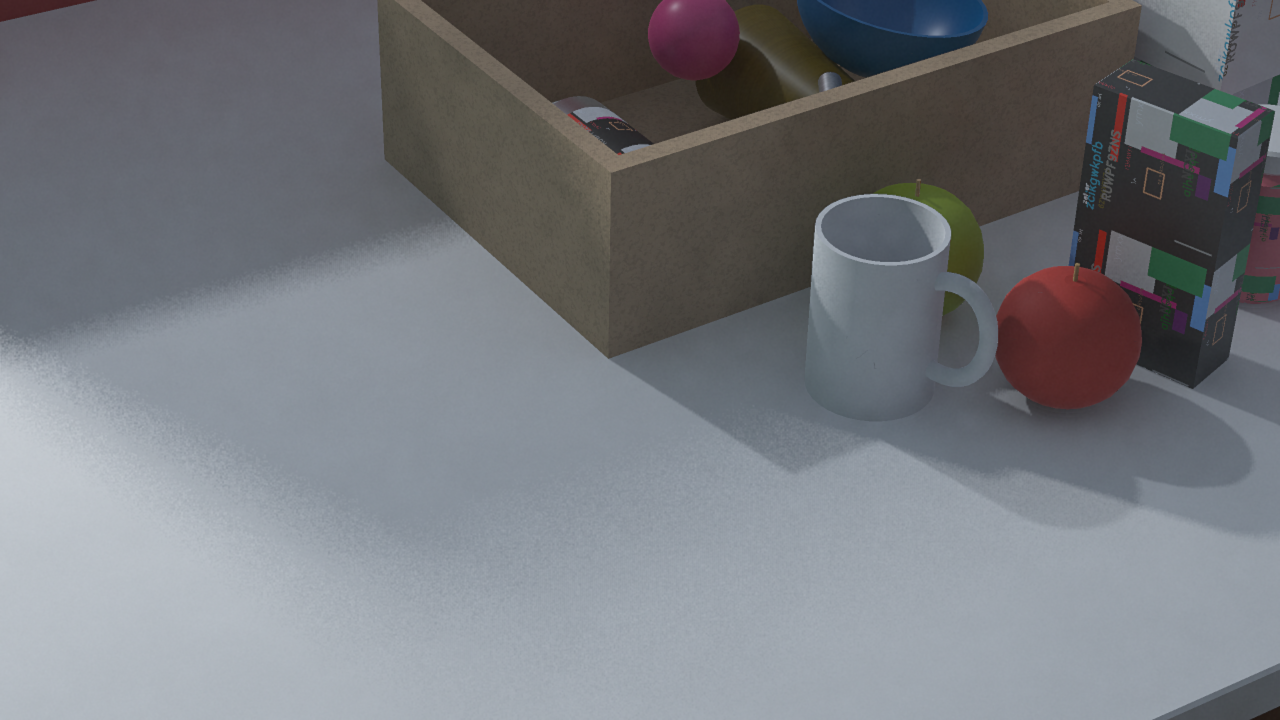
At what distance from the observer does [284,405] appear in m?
1.33

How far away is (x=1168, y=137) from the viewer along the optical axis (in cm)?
129.8

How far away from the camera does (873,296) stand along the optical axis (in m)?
1.28

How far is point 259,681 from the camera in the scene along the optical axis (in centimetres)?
115.1

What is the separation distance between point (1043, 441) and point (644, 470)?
21.6 centimetres

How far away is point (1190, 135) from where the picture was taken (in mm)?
1288

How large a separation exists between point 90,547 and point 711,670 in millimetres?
319

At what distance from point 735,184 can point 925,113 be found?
134 millimetres

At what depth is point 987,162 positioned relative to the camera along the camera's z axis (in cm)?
147.3

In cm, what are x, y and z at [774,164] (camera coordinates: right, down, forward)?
(7.5, -10.9, 137.2)

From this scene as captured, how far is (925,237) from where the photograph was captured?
4.363ft

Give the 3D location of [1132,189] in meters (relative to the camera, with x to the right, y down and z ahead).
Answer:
(0.265, -0.092, 1.328)

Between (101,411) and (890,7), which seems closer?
(101,411)

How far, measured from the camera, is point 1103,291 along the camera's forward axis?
1310 mm

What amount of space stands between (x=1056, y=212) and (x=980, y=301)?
0.25 m

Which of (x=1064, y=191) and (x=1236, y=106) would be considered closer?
(x=1236, y=106)

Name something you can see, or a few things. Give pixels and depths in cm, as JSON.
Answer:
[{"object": "mug", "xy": [885, 309], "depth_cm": 128.9}, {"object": "ball", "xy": [693, 37], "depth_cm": 149.7}]

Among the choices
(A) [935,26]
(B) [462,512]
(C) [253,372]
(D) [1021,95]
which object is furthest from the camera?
(A) [935,26]
